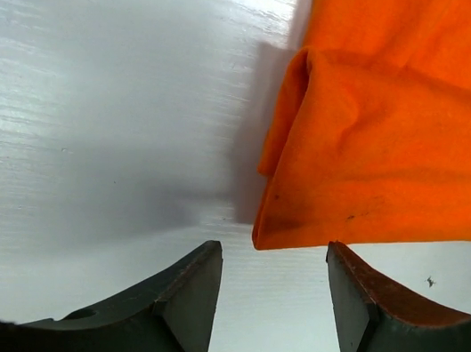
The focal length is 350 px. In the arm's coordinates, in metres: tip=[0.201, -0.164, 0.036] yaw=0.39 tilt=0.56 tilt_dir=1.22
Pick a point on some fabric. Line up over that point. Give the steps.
Fabric: pixel (420, 129)
Spot straight below the gripper: (263, 233)
Error right in the image ~ 0.069 m
Error up in the image ~ 0.044 m
Image right, in the arm's axes = (cos(yaw), sin(yaw)) = (cos(0.39), sin(0.39)) = (0.925, 0.380)
Image up, in the arm's axes = (-sin(yaw), cos(yaw)) = (-0.380, 0.925)
Move = error right * image right + error up * image up = 0.069 * (0.925, 0.380) + 0.044 * (-0.380, 0.925) = (0.047, 0.067) m
Target = tip + move = (0.201, -0.164) + (0.047, 0.067) = (0.248, -0.097) m
Distance to move = sqrt(0.047**2 + 0.067**2) = 0.082 m
Already lined up (within 0.02 m)? 0.082 >= 0.02, so no
